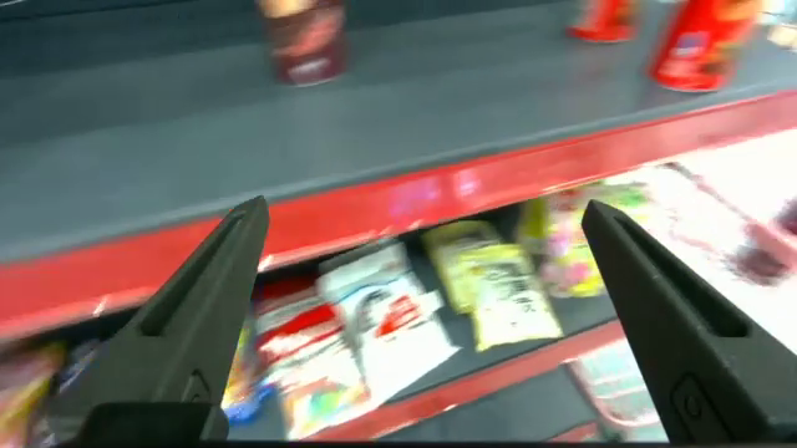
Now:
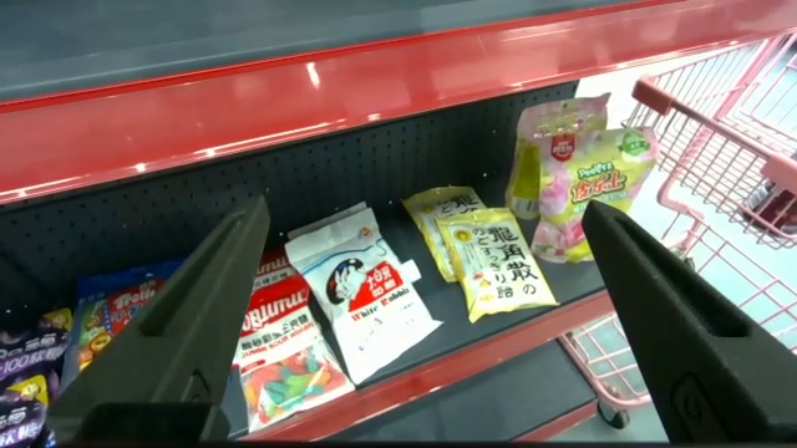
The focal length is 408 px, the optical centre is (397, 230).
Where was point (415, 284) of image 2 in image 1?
[435, 312]
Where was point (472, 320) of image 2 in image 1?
[481, 349]
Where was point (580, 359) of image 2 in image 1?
[585, 383]
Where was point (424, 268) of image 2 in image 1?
[442, 299]
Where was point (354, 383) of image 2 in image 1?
[379, 402]
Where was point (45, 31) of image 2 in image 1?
[175, 152]
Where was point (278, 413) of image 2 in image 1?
[311, 428]
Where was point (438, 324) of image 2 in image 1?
[456, 349]
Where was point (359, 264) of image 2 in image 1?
[383, 296]
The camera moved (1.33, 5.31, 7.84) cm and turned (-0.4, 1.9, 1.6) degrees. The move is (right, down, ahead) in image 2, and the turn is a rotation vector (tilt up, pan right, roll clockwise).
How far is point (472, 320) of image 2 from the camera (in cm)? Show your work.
Same point in image 1: (481, 349)
Lens distortion: small
Without the rotation = (481, 349) rotated by (0.4, -1.9, -1.6) degrees = (470, 343)
Shift in y = 343 - 320 = 23 px
Pixels from centre = 343 - 230 = 113 px
Depth = (focal length * move down - pixels from centre * move ahead) / shift = (408 * 5.31 - 113 * 7.84) / 23 = (2166.48 - 885.92) / 23 = 1280.56 / 23 = 55.7 cm
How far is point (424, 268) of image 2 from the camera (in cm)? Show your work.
Same point in image 1: (442, 299)
Lens distortion: small
Without the rotation = (442, 299) rotated by (0.4, -1.9, -1.6) degrees = (430, 295)
Shift in y = 295 - 268 = 27 px
Pixels from centre = 295 - 230 = 65 px
Depth = (focal length * move down - pixels from centre * move ahead) / shift = (408 * 5.31 - 65 * 7.84) / 27 = (2166.48 - 509.6) / 27 = 1656.88 / 27 = 61.4 cm
